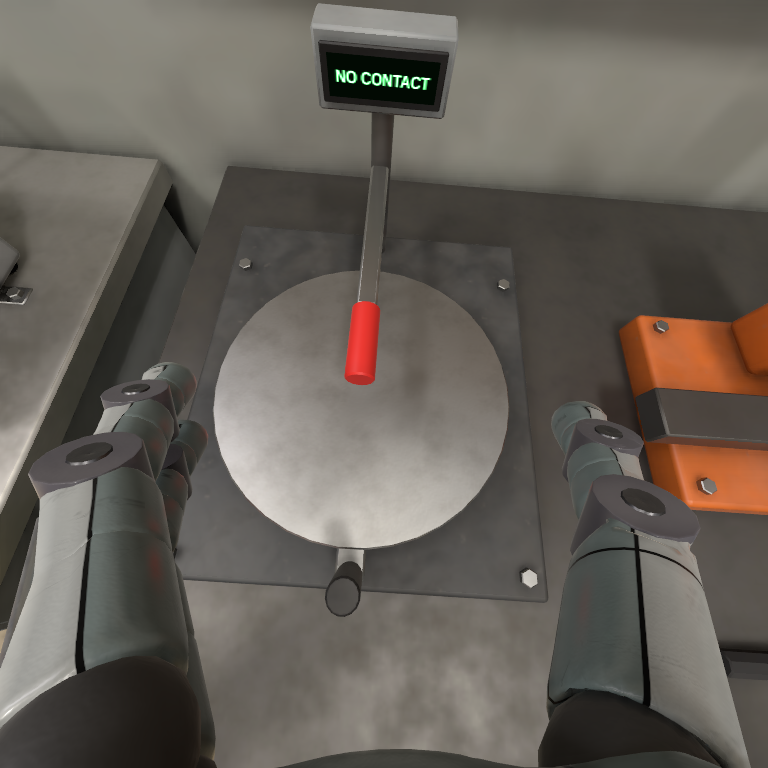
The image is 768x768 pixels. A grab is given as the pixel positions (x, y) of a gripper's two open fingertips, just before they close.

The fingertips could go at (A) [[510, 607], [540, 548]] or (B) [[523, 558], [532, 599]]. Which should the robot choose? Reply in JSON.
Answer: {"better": "A", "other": "slips"}

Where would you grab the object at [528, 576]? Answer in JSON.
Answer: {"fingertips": [[506, 576], [545, 577]]}

